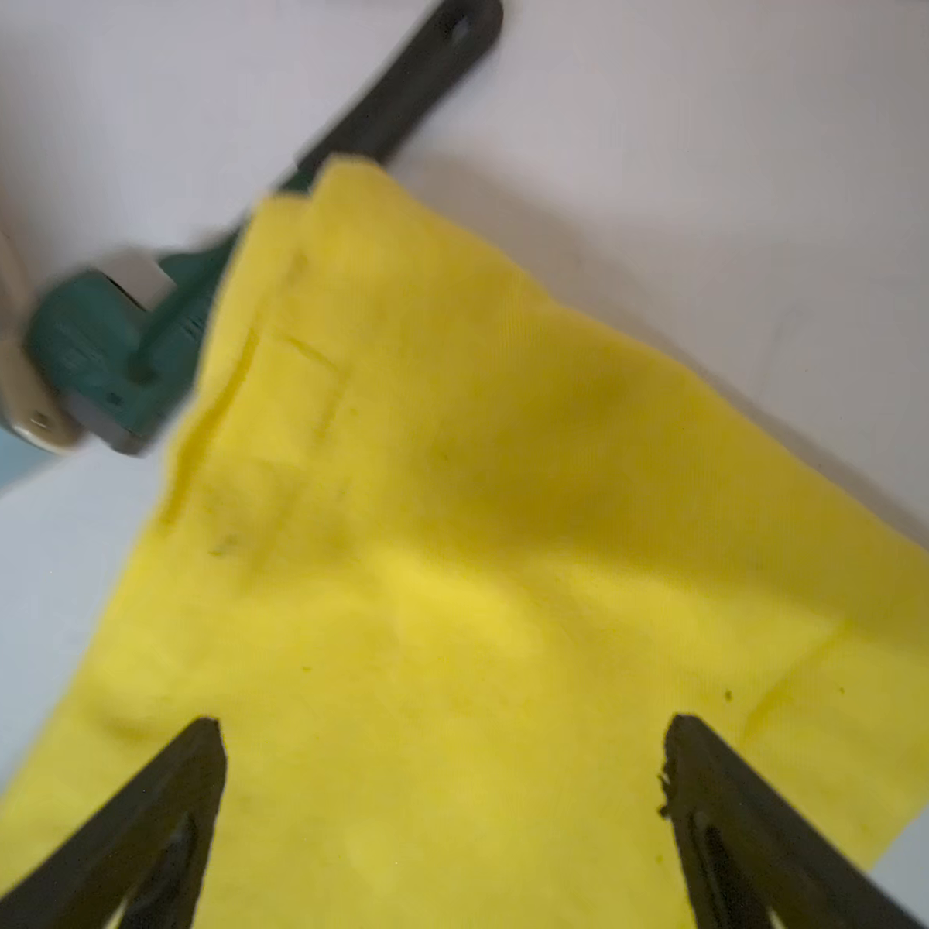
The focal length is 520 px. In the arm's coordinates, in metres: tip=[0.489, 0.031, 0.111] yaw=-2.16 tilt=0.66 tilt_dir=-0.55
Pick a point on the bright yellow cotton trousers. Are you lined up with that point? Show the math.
Bright yellow cotton trousers: at (483, 550)
Where the gripper would land if it went straight down: (440, 680)
Gap right in the picture ≈ 0.013 m
Gap up in the picture ≈ 0.036 m
Picture right, in the arm's axes = (cos(yaw), sin(yaw)) = (cos(-2.16), sin(-2.16)) = (-0.556, -0.831)
Picture up, in the arm's axes = (-sin(yaw), cos(yaw)) = (0.831, -0.556)
Move = gap right · picture right + gap up · picture up = 0.013 · (-0.556, -0.831) + 0.036 · (0.831, -0.556) = (0.023, -0.031) m
New position = tip + move = (0.489, 0.031) + (0.023, -0.031) = (0.512, 0.000) m
Distance to move = √(0.023² + (-0.031)²) = 0.039 m
Lined up (within 0.02 m)? 0.039 ≥ 0.02, so no
